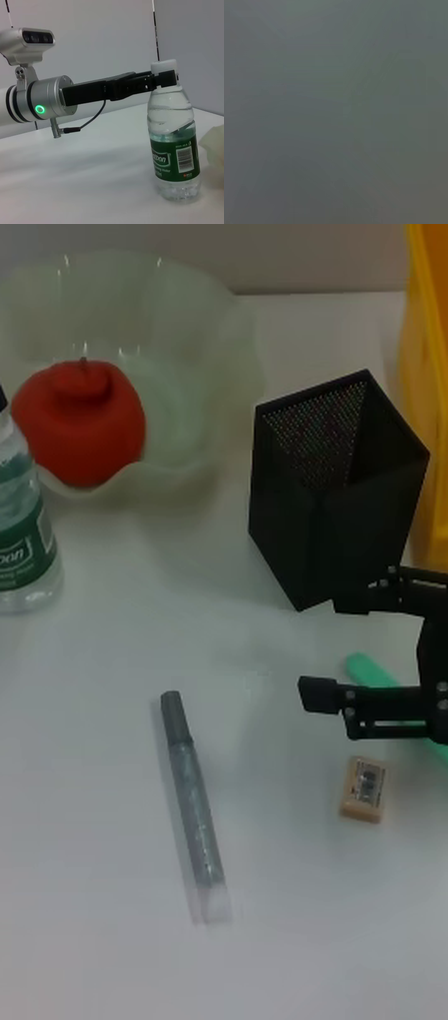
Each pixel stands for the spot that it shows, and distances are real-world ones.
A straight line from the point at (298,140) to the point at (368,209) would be 9.5 centimeters long.
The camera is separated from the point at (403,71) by 52.7 centimeters.
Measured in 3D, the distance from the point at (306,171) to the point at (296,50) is 10.7 centimeters.
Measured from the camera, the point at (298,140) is 47.0 centimeters away.
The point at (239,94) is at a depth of 44.7 centimeters.
